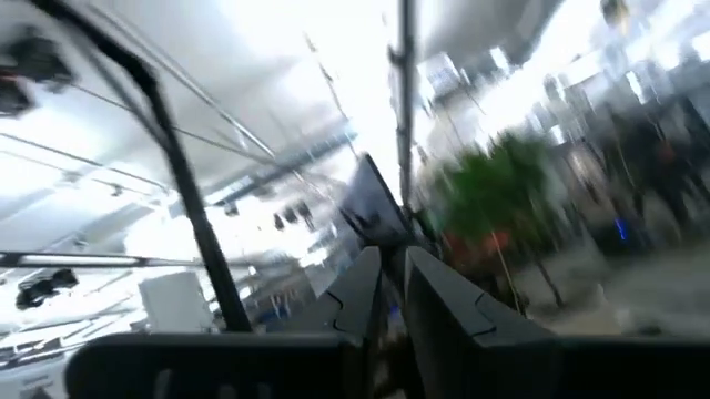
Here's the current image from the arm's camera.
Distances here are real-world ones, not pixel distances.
Estimate the distance that separates the point at (361, 306) and the point at (677, 54). Reply in plain English. Answer: The distance separating the point at (361, 306) and the point at (677, 54) is roughly 13.9 ft.
please estimate depth for the point at (227, 239)
Reply in plain English. Answer: From the look of it, the point at (227, 239) is 13.3 ft from the camera.
Less than 20 ft between the lens and the point at (677, 54)? Write 1 for yes and 0 for no. Answer: 1
Depth order question: does the point at (592, 112) come after the point at (227, 118) going away from the camera? Write 1 for yes and 0 for no. Answer: 1
